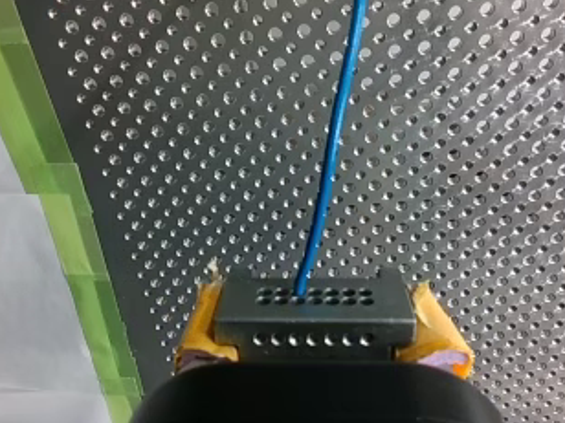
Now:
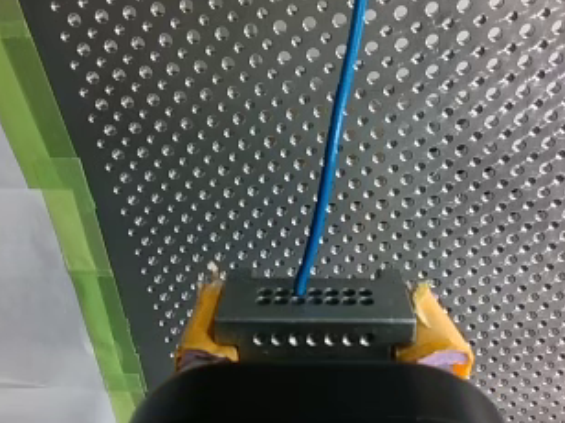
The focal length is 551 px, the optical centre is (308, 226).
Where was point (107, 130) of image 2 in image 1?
[104, 136]
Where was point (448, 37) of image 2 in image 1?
[440, 44]
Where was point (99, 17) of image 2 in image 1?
[97, 24]
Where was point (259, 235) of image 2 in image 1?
[255, 239]
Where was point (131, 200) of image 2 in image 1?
[127, 205]
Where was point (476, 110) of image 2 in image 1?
[467, 116]
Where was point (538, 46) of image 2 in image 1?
[528, 53]
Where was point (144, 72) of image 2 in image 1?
[140, 78]
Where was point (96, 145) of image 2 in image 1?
[93, 150]
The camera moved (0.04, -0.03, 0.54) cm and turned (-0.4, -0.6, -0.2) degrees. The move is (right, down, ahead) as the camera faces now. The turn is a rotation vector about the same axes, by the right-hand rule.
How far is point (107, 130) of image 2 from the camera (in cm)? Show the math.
In image 1: (104, 136)
Lens distortion: small
Corrected for the turn = (104, 136) rotated by (0.4, 0.6, 0.2) degrees = (111, 132)
Parallax in x = 111 - 107 = 4 px, too small to triangulate
Estimated depth ≈ 41.9 cm
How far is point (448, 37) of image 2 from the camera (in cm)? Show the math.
In image 1: (440, 44)
Lens distortion: small
Corrected for the turn = (440, 44) rotated by (0.4, 0.6, 0.2) degrees = (447, 40)
Parallax in y = 40 - 37 = 3 px, too small to triangulate
Estimated depth ≈ 36.6 cm
